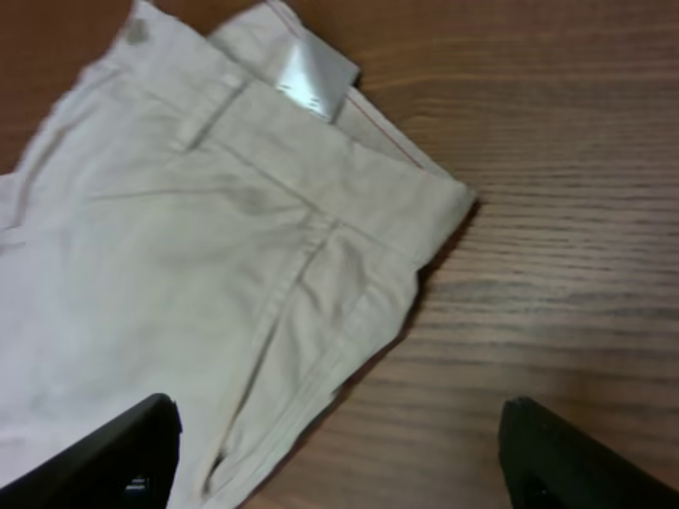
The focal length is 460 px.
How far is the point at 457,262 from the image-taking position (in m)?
0.217

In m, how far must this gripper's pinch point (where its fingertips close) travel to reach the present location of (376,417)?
0.135

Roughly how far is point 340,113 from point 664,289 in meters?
0.168

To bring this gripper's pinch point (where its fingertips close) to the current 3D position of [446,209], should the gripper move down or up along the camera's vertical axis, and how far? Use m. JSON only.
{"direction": "up", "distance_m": 0.054}

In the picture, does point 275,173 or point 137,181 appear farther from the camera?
point 137,181

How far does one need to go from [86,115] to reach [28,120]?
0.157 meters

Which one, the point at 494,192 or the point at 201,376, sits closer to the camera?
the point at 494,192

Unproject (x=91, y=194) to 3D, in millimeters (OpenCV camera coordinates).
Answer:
(-150, -36, 276)

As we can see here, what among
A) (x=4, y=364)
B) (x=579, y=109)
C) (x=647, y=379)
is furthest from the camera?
(x=4, y=364)

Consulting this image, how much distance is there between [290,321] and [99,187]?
148 mm

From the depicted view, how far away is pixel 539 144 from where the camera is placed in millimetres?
210

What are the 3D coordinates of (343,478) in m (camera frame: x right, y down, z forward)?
(0.002, 0.109, 0.224)

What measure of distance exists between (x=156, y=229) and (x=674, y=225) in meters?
0.244

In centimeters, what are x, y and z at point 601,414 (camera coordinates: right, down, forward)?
(10.5, 6.4, 18.3)

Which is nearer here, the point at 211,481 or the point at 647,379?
the point at 647,379

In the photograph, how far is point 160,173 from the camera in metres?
0.250

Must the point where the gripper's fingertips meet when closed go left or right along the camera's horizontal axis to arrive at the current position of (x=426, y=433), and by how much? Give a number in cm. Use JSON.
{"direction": "right", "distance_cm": 4.0}

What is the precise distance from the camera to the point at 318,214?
0.221 meters

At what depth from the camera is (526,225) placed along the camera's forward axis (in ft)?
0.679

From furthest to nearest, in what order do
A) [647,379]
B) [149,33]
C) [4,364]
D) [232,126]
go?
1. [4,364]
2. [149,33]
3. [232,126]
4. [647,379]

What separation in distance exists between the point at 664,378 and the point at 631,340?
0.68 inches

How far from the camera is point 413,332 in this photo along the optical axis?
0.723 ft

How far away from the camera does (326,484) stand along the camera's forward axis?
22.7cm

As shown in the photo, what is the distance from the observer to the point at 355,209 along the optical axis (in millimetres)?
214

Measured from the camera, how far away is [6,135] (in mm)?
398

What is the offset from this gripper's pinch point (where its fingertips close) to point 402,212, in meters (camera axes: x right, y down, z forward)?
(0.028, -0.053, 0.109)

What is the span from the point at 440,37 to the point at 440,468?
8.39 inches
